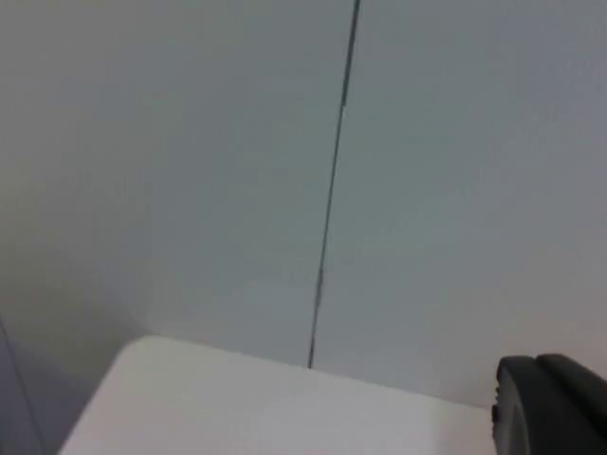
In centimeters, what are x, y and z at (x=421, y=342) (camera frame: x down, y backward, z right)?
(10.8, -60.2, 11.8)

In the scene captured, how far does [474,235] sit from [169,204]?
0.936 feet

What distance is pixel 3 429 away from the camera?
0.911 metres

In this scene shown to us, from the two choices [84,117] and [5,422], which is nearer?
[84,117]

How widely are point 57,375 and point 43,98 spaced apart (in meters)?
0.418

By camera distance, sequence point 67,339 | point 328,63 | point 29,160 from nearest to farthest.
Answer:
point 328,63, point 29,160, point 67,339

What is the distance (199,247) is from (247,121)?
0.159 metres

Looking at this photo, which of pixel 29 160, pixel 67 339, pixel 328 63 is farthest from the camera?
pixel 67 339

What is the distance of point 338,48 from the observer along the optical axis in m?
0.433

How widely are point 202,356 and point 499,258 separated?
1.150ft

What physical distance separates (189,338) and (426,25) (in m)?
0.439

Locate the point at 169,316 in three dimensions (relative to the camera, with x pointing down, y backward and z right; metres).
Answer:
(0.089, -0.662, -0.157)

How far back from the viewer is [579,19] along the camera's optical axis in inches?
15.23

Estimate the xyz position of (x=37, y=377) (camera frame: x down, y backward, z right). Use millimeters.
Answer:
(190, -798, -367)

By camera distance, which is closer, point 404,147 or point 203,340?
point 404,147

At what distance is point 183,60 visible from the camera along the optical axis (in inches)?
18.35

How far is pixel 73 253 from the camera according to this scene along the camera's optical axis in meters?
0.633

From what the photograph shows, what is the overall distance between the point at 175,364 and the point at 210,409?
0.245 ft

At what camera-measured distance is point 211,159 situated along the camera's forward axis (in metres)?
0.518

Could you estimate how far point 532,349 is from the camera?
573 millimetres

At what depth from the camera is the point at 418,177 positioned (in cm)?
48.5

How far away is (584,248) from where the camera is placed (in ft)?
1.619
